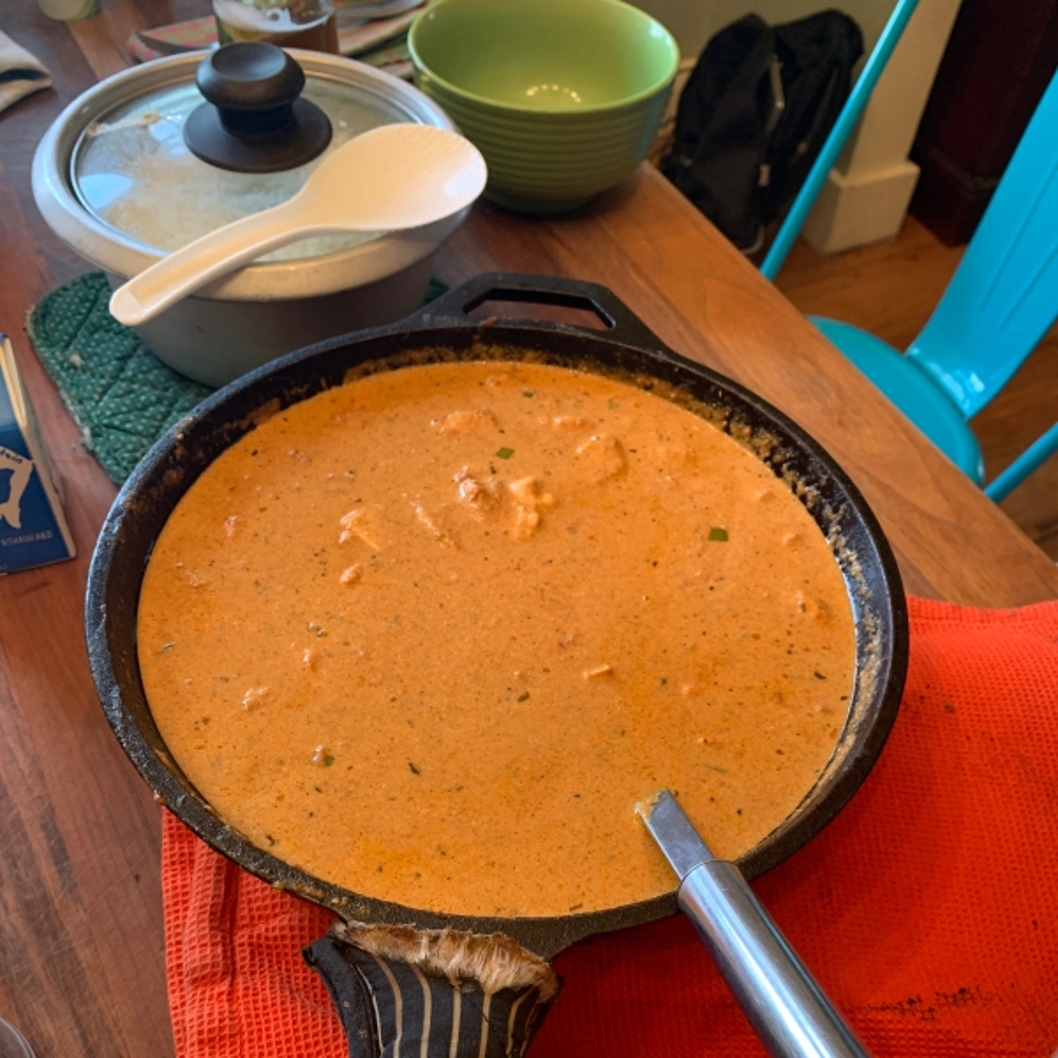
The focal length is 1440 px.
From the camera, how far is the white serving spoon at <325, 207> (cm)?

approximately 64.0cm

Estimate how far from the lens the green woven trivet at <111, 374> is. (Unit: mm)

approximately 697mm

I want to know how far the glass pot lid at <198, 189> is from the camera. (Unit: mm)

approximately 662mm

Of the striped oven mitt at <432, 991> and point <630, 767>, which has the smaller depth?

the striped oven mitt at <432, 991>

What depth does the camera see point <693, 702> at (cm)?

approximately 56.3cm

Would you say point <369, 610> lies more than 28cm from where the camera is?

yes

